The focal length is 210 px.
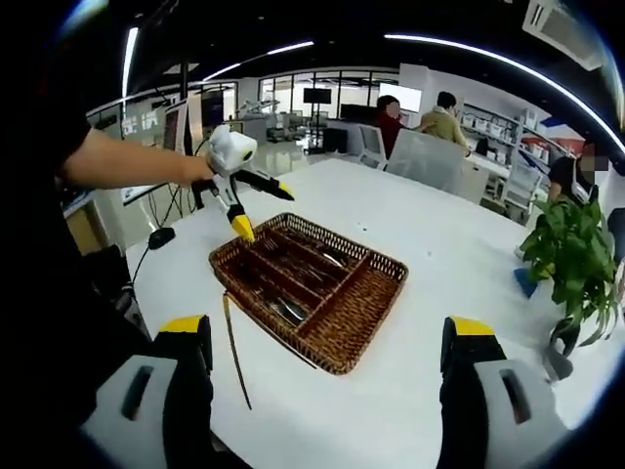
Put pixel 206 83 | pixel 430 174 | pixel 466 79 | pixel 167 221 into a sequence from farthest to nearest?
pixel 206 83 > pixel 466 79 > pixel 167 221 > pixel 430 174

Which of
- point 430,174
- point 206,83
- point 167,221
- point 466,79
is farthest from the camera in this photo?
point 206,83

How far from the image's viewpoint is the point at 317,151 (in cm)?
452.9

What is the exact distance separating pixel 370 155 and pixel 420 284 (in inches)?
77.64

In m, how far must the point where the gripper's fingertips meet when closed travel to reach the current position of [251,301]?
0.238

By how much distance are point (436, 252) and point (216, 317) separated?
0.565 metres

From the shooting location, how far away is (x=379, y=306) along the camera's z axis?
1.202ft

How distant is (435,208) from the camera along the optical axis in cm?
74.7

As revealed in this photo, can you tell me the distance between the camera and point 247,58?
3.814 m

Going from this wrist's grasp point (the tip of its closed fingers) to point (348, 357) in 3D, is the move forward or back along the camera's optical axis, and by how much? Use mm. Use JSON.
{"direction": "forward", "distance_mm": 154}

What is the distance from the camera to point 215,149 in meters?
0.300

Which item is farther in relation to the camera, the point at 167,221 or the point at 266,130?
the point at 266,130

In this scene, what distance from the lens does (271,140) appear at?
5.247 meters

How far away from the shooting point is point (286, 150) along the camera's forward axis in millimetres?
4600

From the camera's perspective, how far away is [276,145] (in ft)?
16.894

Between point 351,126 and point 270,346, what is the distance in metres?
4.608

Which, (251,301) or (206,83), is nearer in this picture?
(251,301)

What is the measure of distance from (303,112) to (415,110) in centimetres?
395.0

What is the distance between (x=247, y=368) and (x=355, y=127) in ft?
15.047

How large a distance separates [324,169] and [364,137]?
1339 millimetres

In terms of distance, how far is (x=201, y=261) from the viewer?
0.445 m

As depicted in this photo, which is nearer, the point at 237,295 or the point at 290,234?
the point at 237,295

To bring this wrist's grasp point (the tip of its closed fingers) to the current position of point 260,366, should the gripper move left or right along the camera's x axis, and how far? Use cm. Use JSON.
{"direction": "left", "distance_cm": 11.0}

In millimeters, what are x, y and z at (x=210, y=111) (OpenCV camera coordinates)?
(-3465, -3559, 4906)

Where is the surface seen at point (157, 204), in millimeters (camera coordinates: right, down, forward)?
(-2455, -339, 2315)

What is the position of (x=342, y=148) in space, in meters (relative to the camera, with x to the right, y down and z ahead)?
(0.437, -1.819, 4.455)

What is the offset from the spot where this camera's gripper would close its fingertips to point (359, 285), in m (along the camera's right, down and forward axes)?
(0.064, 0.065, 0.281)
